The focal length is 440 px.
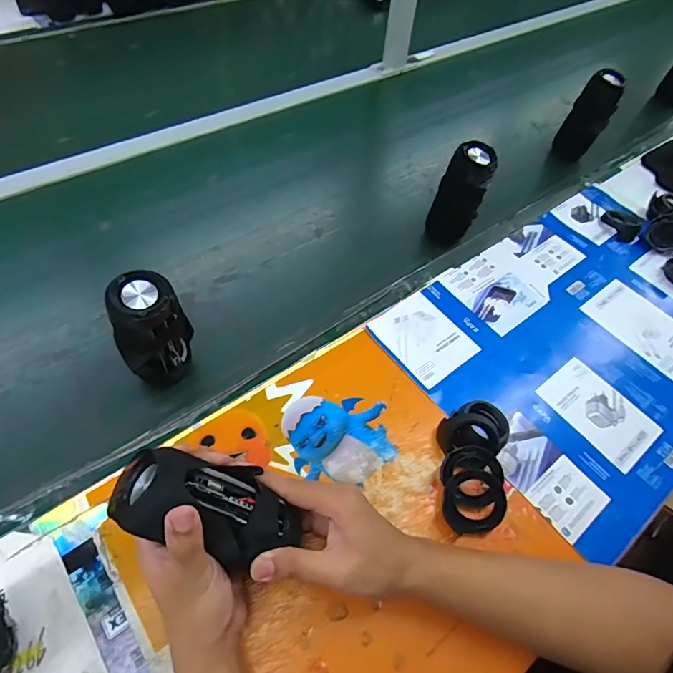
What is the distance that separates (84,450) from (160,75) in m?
1.139

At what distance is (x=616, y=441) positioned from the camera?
0.526m

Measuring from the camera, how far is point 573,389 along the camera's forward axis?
0.564 m

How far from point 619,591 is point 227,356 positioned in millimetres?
465

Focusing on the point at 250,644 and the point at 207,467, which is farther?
the point at 250,644

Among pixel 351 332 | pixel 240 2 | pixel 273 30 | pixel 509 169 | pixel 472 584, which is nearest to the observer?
pixel 472 584

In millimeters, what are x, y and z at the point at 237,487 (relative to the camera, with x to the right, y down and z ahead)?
(-81, 124, 363)

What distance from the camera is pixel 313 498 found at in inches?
15.21

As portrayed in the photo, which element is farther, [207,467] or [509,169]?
[509,169]

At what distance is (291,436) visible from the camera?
0.500 m

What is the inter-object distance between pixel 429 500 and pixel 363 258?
379 millimetres

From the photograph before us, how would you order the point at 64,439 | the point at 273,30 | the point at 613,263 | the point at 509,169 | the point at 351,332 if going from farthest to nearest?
1. the point at 273,30
2. the point at 509,169
3. the point at 613,263
4. the point at 351,332
5. the point at 64,439

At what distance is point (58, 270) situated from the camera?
0.630 m

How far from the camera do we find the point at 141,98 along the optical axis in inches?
46.90

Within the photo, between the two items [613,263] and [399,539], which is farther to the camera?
[613,263]

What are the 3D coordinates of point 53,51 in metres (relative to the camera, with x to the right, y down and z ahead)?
(-0.656, -0.661, 1.029)

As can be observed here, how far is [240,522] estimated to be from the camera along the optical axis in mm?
343

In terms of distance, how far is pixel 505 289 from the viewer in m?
0.654

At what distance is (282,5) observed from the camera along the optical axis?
1392 mm

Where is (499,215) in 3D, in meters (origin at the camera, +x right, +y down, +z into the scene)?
(0.415, -0.307, 1.132)

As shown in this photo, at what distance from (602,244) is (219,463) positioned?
0.695m

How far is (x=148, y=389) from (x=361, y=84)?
0.871 m

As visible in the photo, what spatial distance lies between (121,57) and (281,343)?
1.012m
